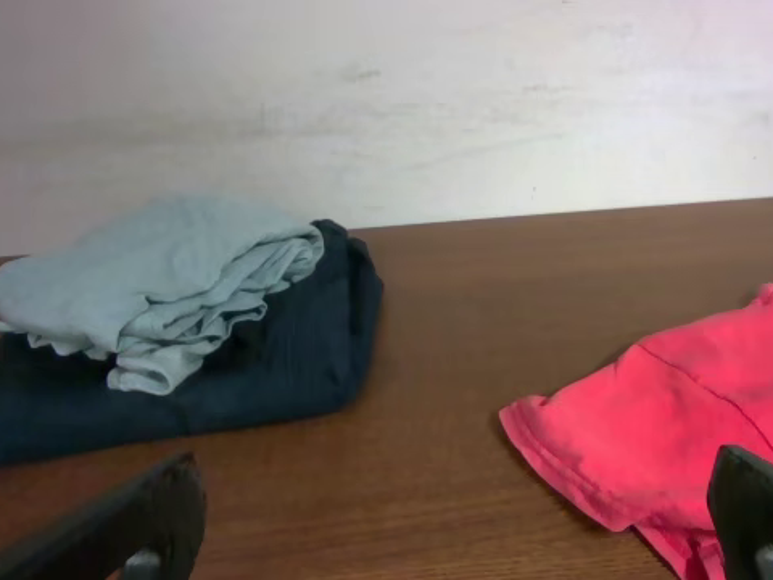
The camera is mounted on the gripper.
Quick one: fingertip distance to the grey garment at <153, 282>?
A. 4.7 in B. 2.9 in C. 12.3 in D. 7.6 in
C

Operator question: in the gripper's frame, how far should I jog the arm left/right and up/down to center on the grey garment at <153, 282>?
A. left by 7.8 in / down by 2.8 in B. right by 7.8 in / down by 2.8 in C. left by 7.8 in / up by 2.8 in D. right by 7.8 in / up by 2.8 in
A

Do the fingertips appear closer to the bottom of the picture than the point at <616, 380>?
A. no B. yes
B

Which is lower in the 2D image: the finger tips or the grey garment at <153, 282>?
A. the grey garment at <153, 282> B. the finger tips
B

